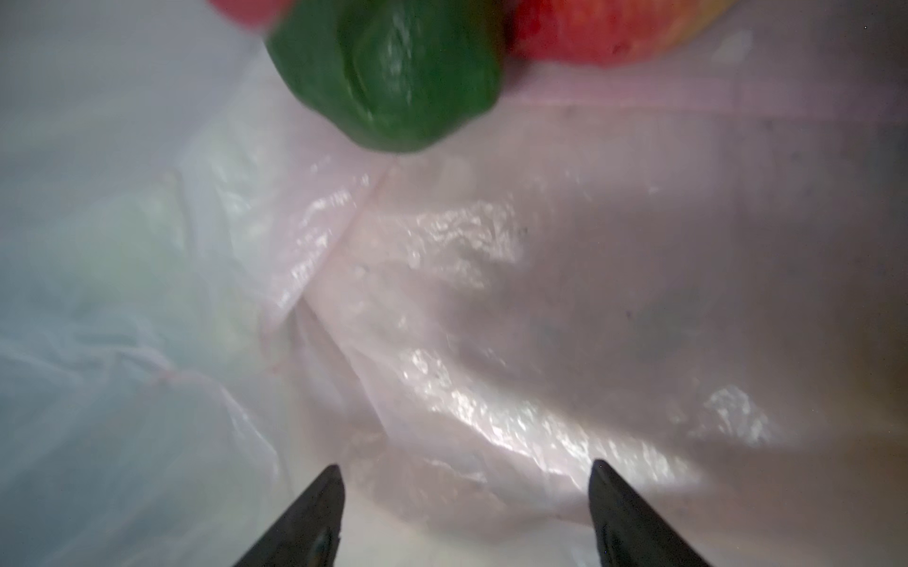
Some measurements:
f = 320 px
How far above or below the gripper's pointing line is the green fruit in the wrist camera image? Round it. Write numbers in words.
Up by ten centimetres.
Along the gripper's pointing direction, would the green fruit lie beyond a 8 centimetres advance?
No.
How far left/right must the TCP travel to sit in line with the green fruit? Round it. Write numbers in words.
Left by three centimetres.
